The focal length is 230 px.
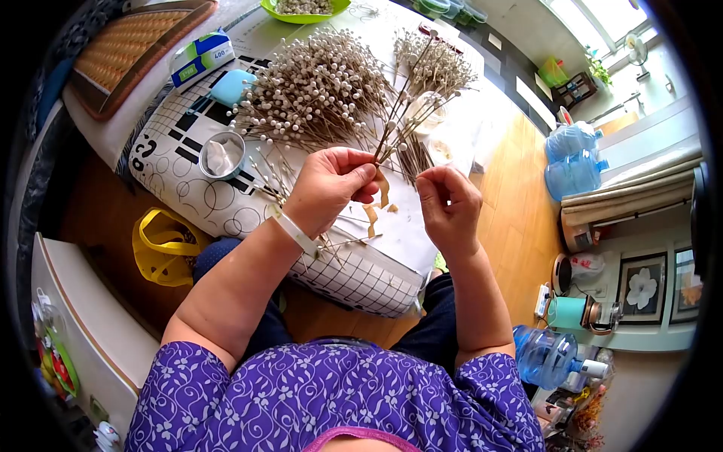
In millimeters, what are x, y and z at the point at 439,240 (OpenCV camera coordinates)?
(93, 20, 249)

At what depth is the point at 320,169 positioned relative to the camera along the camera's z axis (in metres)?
0.233

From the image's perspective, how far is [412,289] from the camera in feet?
1.286

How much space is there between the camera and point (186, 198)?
0.323 m

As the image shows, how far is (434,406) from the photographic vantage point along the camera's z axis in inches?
6.64

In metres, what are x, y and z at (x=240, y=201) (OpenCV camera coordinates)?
(-0.187, -0.034, 0.337)

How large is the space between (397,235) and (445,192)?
0.158 metres

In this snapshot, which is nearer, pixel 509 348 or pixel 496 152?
pixel 509 348

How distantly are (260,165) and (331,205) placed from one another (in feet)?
0.672

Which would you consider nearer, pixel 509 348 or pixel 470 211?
pixel 470 211

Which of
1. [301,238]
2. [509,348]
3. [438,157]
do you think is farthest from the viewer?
[438,157]

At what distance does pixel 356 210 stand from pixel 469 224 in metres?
0.196

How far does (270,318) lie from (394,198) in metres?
0.287

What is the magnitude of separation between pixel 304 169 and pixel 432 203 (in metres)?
0.143

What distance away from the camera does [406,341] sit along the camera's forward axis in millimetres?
417

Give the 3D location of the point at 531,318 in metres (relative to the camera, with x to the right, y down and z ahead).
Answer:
(0.928, 0.513, 0.890)

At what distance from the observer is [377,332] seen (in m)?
0.768

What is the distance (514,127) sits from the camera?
3.557ft

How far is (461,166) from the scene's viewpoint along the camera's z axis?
0.453 metres

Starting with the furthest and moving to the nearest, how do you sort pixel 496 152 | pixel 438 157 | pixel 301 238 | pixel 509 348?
pixel 496 152 → pixel 438 157 → pixel 509 348 → pixel 301 238

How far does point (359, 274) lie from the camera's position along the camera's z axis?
36.6 cm

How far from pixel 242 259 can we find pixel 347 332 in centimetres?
64.0
